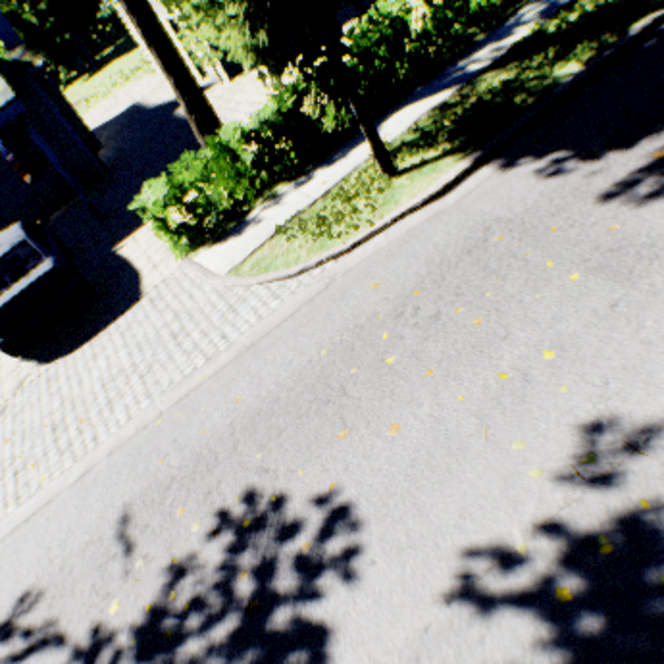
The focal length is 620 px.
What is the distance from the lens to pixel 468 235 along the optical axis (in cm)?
721

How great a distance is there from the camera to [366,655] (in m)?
4.09

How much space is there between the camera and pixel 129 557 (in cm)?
584

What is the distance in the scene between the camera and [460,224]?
24.5 feet

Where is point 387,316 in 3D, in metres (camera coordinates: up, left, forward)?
(0.15, -0.59, 6.79)

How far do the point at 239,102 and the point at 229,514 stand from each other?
1408cm

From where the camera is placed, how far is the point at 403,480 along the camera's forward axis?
5.05m

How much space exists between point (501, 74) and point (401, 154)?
2142 mm

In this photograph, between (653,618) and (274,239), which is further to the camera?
(274,239)

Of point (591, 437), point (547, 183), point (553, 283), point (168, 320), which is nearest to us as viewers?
point (591, 437)

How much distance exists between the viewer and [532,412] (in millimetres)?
4971

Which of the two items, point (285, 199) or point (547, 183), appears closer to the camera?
point (547, 183)

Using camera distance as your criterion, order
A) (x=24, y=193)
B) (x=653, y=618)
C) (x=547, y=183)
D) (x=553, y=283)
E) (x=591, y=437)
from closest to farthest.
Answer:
(x=653, y=618)
(x=591, y=437)
(x=553, y=283)
(x=547, y=183)
(x=24, y=193)

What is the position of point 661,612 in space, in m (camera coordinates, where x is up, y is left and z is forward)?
(-1.61, -1.86, 3.54)

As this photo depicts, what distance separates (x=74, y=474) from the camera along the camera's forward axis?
290 inches

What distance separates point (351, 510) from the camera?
199 inches

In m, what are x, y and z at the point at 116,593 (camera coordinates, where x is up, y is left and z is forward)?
(-2.48, 2.04, 5.56)

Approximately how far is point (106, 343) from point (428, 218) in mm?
5416

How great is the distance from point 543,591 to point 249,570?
2376 mm

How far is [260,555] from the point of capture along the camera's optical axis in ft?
16.8

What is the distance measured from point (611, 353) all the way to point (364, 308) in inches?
110

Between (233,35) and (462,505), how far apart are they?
5.98 m

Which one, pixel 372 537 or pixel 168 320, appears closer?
pixel 372 537
